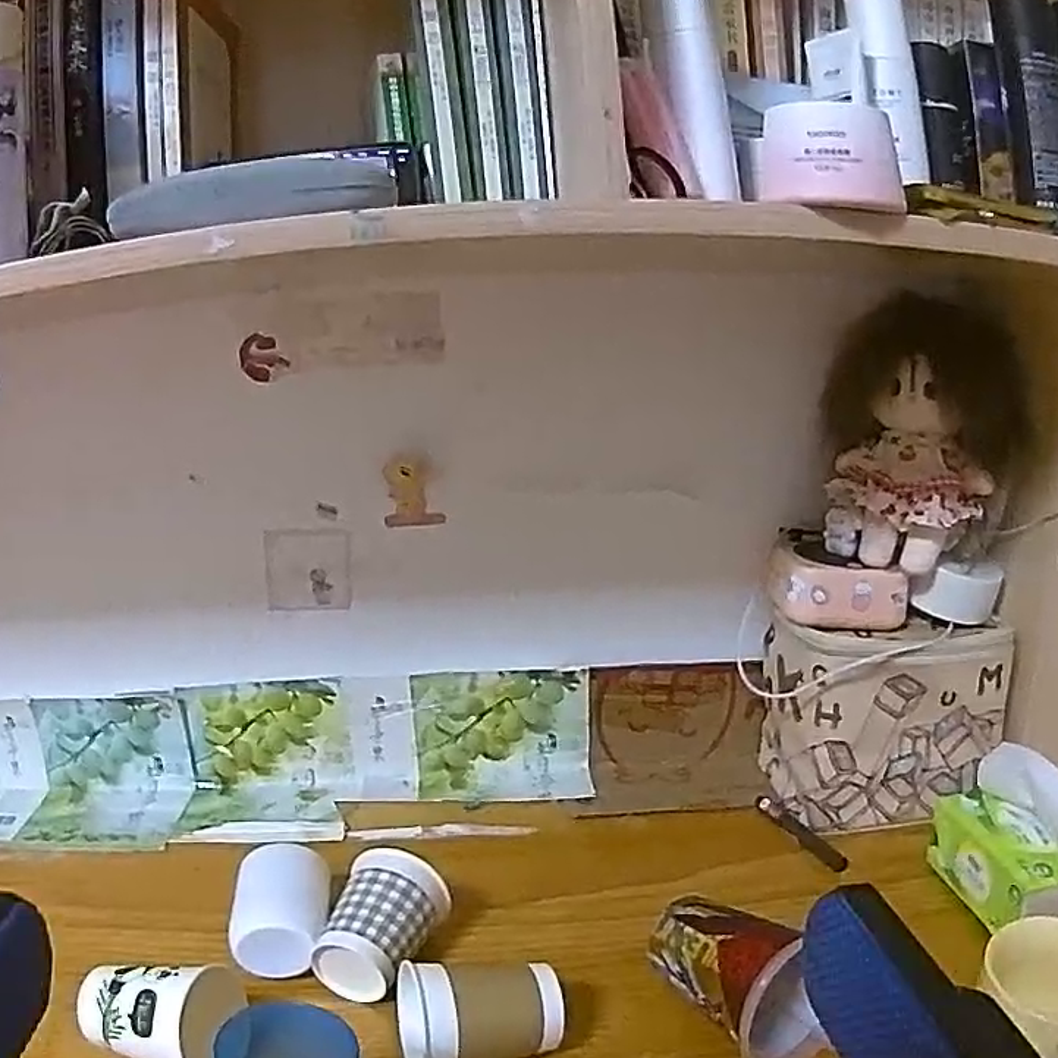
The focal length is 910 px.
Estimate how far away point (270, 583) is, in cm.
76.0
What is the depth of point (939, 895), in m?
0.571
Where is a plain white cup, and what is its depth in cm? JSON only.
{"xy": [275, 907], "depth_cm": 55.7}
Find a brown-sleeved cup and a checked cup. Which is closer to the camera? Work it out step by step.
Brown-sleeved cup: pixel (480, 1017), depth ≈ 45.0 cm
Checked cup: pixel (377, 922), depth ≈ 53.4 cm
Depths: 45.0 < 53.4
Closer: brown-sleeved cup
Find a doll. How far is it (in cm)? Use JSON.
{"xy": [914, 473], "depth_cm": 61.4}
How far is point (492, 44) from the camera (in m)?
0.482
